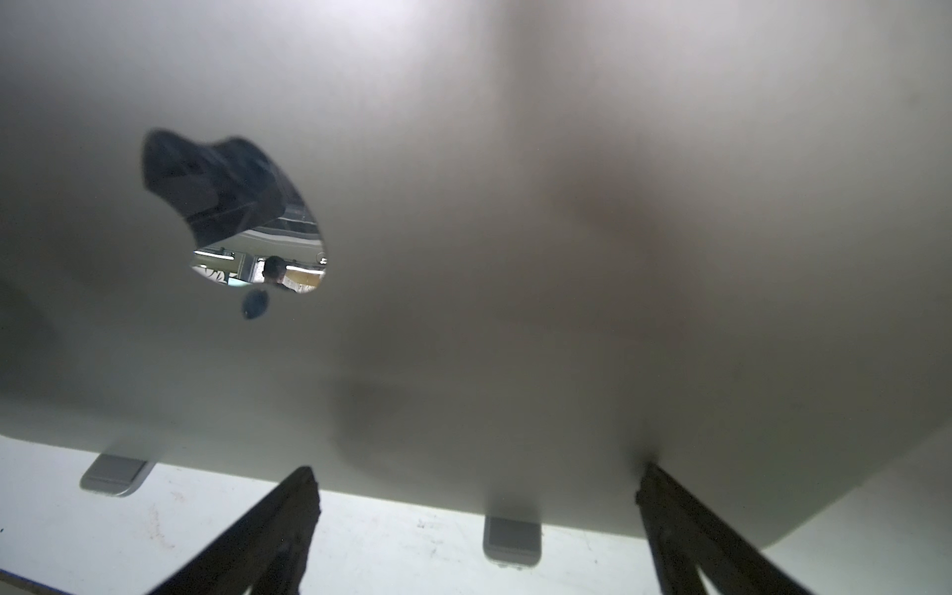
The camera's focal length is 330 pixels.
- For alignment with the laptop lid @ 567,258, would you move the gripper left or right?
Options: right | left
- right
